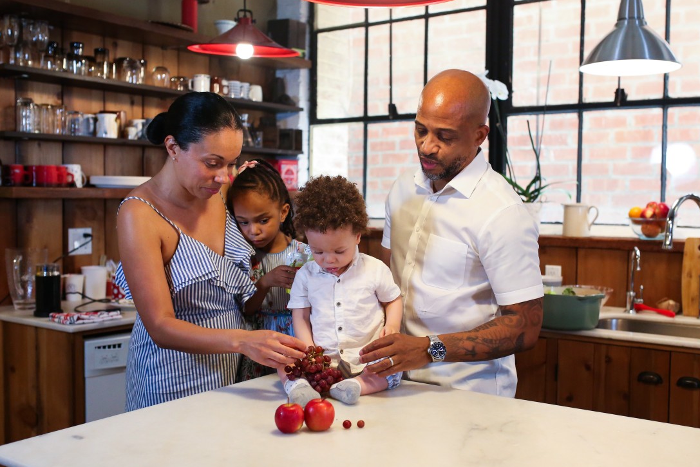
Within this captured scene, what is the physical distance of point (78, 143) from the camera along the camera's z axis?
12.7ft

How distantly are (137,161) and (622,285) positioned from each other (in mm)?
2729

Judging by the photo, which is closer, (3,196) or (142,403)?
(142,403)

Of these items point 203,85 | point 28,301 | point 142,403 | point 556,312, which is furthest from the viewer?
point 203,85

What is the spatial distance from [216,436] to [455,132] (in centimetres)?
101

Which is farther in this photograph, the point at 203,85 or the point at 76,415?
the point at 203,85

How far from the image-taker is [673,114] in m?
3.71

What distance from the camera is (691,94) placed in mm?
3654

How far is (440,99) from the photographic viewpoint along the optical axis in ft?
6.35

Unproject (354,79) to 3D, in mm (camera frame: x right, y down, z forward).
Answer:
(31, -1063, 4981)

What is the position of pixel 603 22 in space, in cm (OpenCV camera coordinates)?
(138, -115, 391)

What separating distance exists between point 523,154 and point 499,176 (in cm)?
223

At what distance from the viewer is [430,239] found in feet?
6.58

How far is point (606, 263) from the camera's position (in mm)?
3497

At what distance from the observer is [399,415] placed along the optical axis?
1575 millimetres

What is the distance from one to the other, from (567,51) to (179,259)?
291cm

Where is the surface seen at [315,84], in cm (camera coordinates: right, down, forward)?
(-25, -105, 509)

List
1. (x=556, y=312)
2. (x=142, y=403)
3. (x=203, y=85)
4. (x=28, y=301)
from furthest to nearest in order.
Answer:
1. (x=203, y=85)
2. (x=28, y=301)
3. (x=556, y=312)
4. (x=142, y=403)

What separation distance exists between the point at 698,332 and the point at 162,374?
7.80 feet

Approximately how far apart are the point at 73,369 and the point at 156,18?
2.19m

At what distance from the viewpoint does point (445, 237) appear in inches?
77.7

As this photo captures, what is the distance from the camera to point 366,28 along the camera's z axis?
4885 mm

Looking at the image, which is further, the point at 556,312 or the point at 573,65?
the point at 573,65
